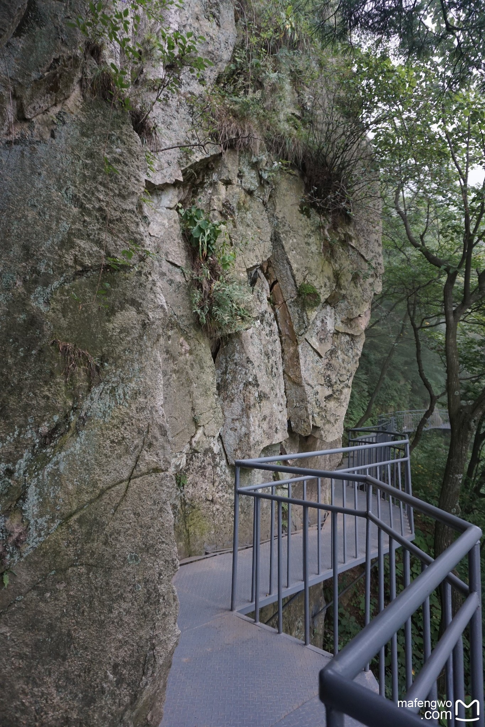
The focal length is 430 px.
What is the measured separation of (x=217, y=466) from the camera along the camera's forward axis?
17.9 ft

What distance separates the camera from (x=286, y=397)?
6.94 m

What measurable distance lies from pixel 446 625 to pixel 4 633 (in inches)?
64.6

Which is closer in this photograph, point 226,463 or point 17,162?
point 17,162

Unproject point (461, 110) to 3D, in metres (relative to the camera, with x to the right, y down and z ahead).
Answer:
(3.95, -4.59, 7.74)

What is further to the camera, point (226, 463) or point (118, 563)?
point (226, 463)

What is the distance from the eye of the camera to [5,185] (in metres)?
2.05

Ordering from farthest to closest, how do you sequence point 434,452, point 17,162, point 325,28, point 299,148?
point 434,452, point 299,148, point 325,28, point 17,162

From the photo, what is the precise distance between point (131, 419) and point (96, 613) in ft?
2.88

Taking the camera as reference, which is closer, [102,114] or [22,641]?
[22,641]

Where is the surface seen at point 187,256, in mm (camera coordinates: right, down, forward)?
(-690, -1346, 5359)

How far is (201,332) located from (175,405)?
1055 millimetres

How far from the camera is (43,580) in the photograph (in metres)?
1.81

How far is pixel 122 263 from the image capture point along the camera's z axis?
234 cm

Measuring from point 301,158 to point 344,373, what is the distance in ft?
12.5

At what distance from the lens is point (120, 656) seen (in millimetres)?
1930

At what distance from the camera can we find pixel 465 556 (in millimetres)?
1559

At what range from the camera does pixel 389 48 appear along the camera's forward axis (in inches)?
188

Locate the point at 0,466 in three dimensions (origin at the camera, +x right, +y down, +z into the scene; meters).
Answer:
(-1.02, 0.44, 1.80)

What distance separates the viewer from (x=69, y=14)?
7.68 ft

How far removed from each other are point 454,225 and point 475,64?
5389 millimetres

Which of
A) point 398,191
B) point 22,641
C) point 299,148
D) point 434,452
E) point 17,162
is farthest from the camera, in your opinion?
point 434,452

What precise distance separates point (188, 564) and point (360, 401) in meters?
13.3
